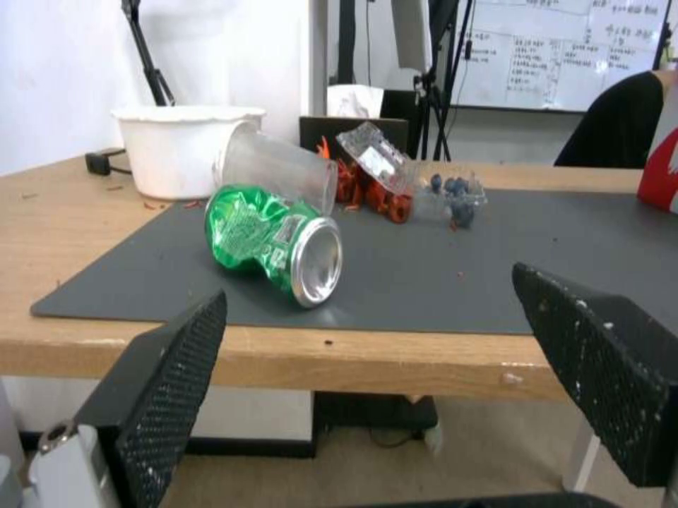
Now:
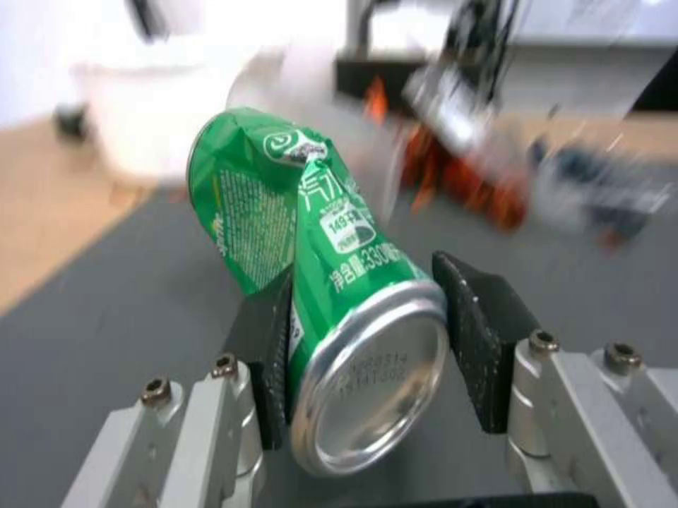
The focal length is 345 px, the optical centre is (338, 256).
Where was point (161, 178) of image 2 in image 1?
[178, 193]
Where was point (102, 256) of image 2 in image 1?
[150, 233]
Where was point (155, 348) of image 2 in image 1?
[193, 267]
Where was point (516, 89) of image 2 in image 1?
[468, 142]
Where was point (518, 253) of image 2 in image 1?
[400, 233]
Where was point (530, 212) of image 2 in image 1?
[413, 212]
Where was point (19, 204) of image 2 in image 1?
[81, 208]
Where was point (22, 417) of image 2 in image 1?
[135, 286]
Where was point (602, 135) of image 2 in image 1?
[493, 175]
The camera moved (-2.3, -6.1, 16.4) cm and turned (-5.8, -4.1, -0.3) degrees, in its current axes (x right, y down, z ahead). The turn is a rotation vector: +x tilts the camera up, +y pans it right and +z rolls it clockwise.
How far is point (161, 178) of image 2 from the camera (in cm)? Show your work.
Match in image 1: (178, 193)
Lens distortion: small, but non-square pixels can throw off triangulation
Depth ~ 32.5 cm
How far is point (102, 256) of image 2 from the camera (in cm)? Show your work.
Match in image 1: (150, 233)
Lens distortion: small
Without the rotation = (150, 233) rotated by (5.8, 4.1, 0.3) degrees = (179, 198)
Disparity in x = 179 - 102 = 77 px
Pixels from centre = 179 - 338 = -159 px
Depth = (focal length * move right - pixels from centre * move ahead) / disparity = (345 * (-2.3) - (-159) * 16.4) / 77 = (-793.5 - (-2607.6)) / 77 = 1814.1 / 77 = 23.6 cm
